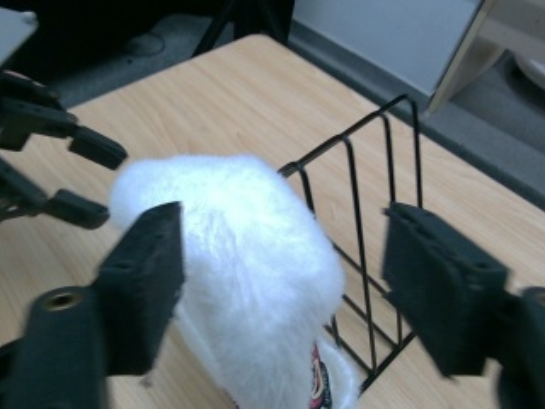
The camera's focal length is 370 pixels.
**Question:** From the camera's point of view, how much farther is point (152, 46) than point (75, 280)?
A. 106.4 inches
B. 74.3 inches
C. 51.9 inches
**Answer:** C. 51.9 inches

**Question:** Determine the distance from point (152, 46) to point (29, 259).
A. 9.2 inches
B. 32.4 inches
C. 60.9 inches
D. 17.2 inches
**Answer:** C. 60.9 inches

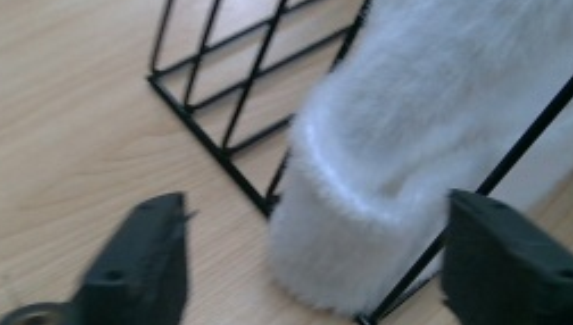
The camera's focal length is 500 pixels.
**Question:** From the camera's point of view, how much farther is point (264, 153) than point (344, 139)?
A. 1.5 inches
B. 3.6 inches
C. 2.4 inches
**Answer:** B. 3.6 inches

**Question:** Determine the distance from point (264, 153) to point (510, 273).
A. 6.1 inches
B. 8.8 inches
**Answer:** A. 6.1 inches

